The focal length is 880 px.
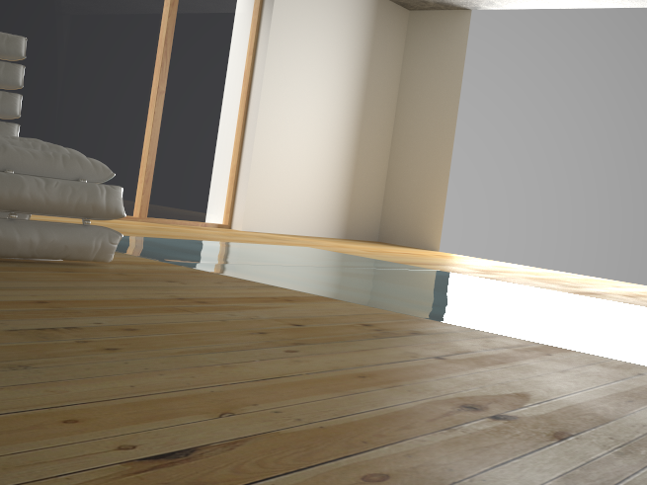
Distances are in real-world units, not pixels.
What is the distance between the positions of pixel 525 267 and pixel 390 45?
269cm

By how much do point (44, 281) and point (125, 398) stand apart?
4.49 feet

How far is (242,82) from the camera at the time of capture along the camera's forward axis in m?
7.42

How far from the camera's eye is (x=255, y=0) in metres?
7.39

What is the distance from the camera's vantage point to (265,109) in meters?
7.46

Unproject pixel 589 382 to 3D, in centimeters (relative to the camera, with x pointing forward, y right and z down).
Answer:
(214, 65, 34)

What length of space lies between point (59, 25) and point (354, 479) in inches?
213

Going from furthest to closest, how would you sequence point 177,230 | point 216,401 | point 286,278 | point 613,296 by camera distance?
point 177,230 → point 613,296 → point 286,278 → point 216,401

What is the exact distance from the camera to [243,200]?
7457 millimetres

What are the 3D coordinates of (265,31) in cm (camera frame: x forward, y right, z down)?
(740, -50, -180)

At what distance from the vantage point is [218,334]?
2.14 m

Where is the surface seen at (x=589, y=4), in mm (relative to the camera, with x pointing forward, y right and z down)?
(7714, 2414, -2161)

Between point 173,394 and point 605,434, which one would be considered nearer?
point 173,394

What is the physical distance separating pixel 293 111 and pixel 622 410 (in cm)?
618

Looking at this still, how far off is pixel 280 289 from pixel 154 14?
393 cm

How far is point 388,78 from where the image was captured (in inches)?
350

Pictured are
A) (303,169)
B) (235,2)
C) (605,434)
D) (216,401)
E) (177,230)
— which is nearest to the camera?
(216,401)

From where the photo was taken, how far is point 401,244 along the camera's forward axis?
8964 mm

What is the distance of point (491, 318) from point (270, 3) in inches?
191

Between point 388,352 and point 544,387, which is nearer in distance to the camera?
point 544,387

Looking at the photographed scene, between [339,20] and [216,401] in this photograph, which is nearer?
[216,401]

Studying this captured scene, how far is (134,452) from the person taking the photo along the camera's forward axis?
1162 mm

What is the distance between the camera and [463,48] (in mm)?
8618
